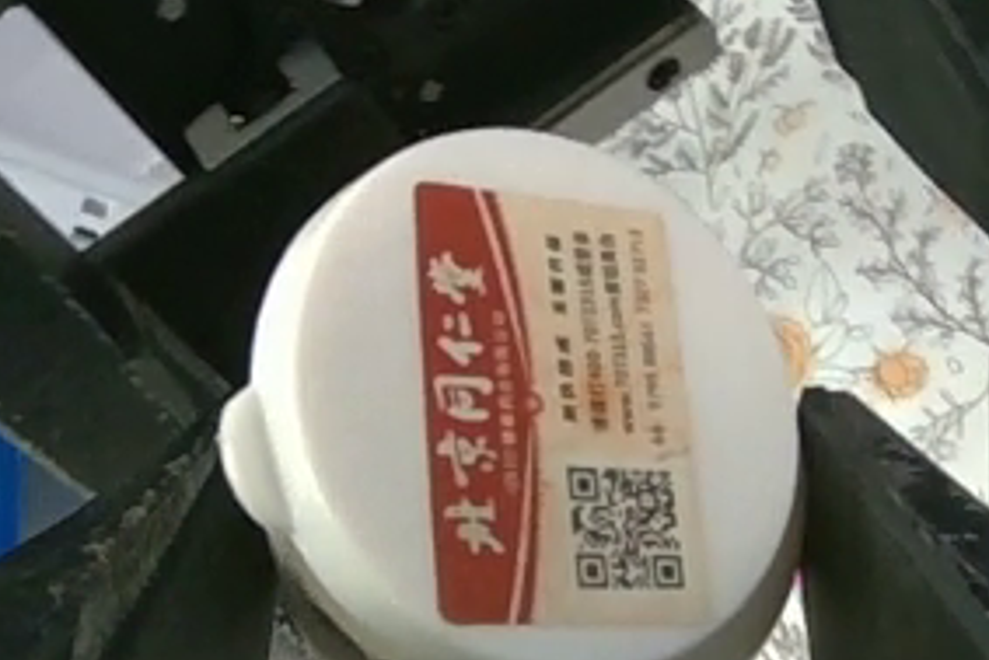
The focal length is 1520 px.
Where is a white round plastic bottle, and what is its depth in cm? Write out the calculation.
Position in the image: (515, 413)
Edges: (281, 558), (775, 337)
Span in pixels = √((775 - 281)² + (558 - 337)²) = 541 px
Physical span ≈ 3.9 cm
Depth = focal length · physical span / span in pixels = 1520 · 3.9 / 541 = 11.0 cm
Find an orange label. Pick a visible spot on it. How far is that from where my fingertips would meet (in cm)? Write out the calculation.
Where the fingertips would meet: pixel (537, 416), depth ≈ 14.9 cm
Orange label: pixel (567, 536), depth ≈ 10.0 cm
Ahead = object depth - fingertip depth = 10.0 - 14.9 = -4.9 cm
Right of the fingertips ≈ 0.2 cm
Down from the fingertips ≈ 0.2 cm
Total distance = √(ahead² + right² + down²) = √((-4.9)² + 0.2² + 0.2²) = 4.9 cm
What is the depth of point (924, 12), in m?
0.168
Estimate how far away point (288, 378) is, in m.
0.099
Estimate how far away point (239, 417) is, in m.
0.119
